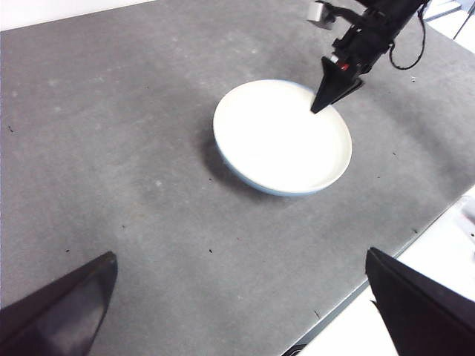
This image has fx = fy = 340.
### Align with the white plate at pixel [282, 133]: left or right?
right

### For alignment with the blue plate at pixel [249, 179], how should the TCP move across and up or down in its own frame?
right: 0.3 in / down: 3.8 in

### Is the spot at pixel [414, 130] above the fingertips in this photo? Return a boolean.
true

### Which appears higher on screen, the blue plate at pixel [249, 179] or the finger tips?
the blue plate at pixel [249, 179]

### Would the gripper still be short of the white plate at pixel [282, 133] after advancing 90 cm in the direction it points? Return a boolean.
false

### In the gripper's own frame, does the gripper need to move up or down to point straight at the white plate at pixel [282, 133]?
down

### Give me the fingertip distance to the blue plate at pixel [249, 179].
14.0 in

